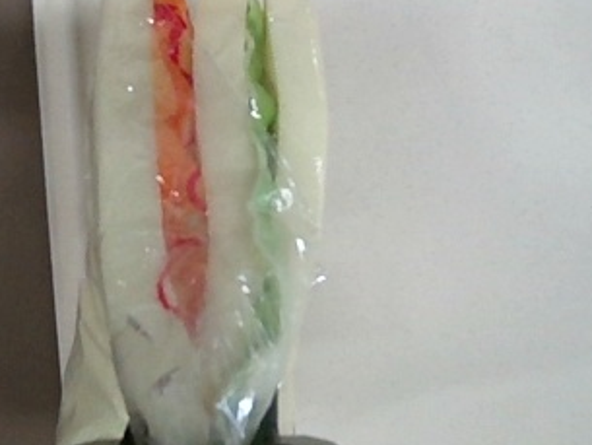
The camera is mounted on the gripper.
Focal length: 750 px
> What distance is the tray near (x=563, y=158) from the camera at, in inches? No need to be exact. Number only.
11
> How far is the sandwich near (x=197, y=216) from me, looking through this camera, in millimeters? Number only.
134
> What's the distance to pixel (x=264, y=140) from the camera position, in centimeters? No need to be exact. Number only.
14
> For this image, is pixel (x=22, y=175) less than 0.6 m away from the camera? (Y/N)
Y.
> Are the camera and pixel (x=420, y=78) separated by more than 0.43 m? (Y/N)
N.
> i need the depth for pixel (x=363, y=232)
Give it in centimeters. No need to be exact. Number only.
27
